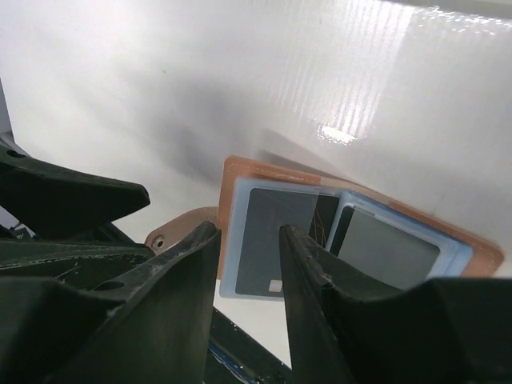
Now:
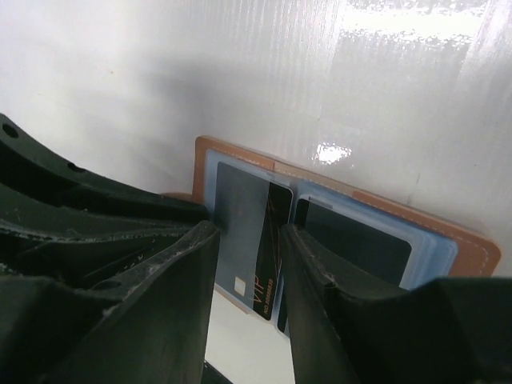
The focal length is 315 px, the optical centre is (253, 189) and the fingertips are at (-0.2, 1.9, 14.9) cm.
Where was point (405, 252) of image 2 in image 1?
[433, 255]
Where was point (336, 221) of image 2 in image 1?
[377, 227]
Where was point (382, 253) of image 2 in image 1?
[412, 253]
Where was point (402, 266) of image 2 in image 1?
[429, 264]
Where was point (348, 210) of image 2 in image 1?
[388, 217]
